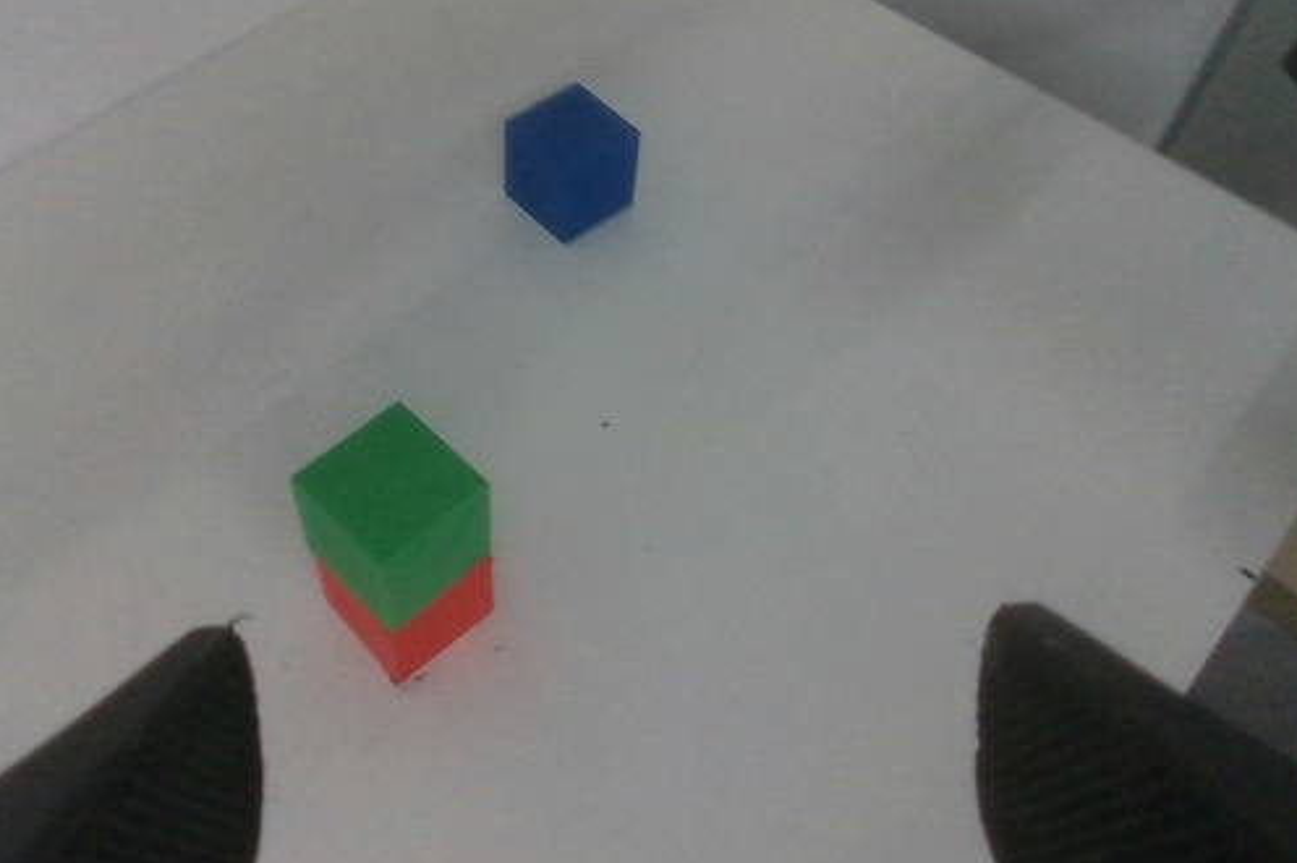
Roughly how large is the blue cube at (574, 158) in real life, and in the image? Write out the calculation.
Physical size: about 7.5 cm
Edges: (510, 197), (629, 126)
Size in pixels = sqrt((629 - 510)^2 + (197 - 126)^2) = 139 px
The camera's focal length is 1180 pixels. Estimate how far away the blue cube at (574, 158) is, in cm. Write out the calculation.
Depth = focal length * physical size / size in pixels = 1180 * 7.5 / 139 = 63.7 cm
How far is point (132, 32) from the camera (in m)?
0.65
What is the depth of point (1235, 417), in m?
0.57
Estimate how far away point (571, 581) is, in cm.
50.4
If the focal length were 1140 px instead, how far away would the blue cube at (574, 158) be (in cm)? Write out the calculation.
Depth = focal length * physical size / size in pixels = 1140 * 7.5 / 139 = 61.5 cm
